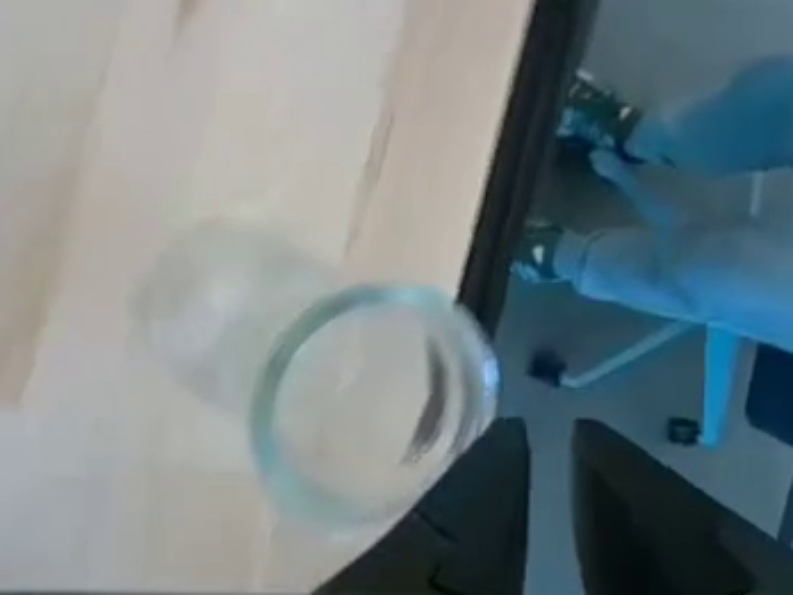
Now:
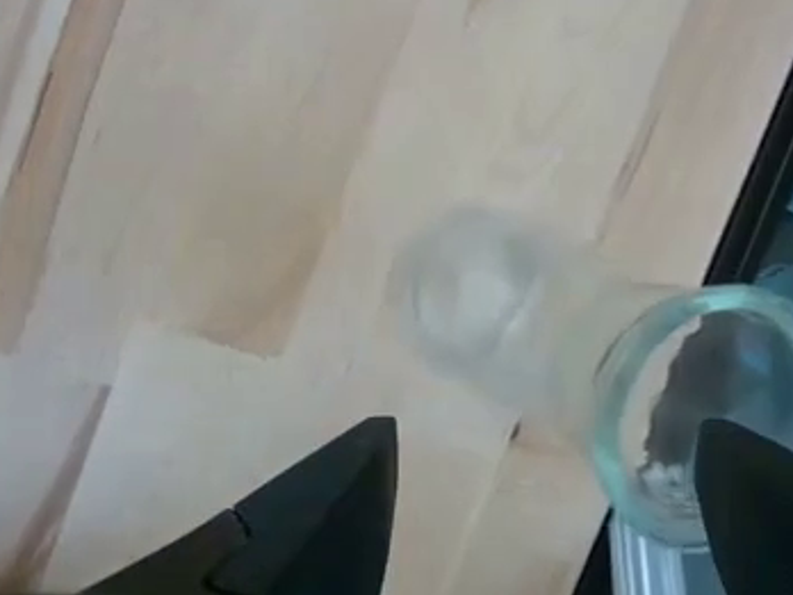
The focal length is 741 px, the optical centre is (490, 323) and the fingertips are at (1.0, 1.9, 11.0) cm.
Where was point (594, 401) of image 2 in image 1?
[251, 402]
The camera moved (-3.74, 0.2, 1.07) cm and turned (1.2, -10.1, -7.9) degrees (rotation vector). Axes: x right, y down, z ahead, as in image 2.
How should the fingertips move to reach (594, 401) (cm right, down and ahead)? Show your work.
Match in image 1: (251, 402)
Lens distortion: small
Without the rotation = (251, 402) rotated by (-1.2, 10.1, 7.9) degrees = (379, 391)
Parallax in x = 379 - 594 = -215 px
Pixels from centre = 379 - 490 = -111 px
Depth = (focal length × move right - pixels from centre × move ahead) / parallax = (741 × (-3.74) - (-111) × 1.07) / (-215) = (-2771.34 - (-118.77)) / (-215) = -2652.57 / (-215) = 12.3 cm
Right of the camera = (x - centre x) × depth / focal length = (594 - 490) × 12.3 / 741 = 1.7 cm
Down from the camera = (y - centre y) × depth / focal length = (401 - 323) × 12.3 / 741 = 1.3 cm
From the fingertips = (right, down, depth) - fingertips = (1.7, 1.3, 12.3) - (1.0, 1.9, 11.0) = (0.7, -0.6, 1.3) cm
Between the fingers? maybe
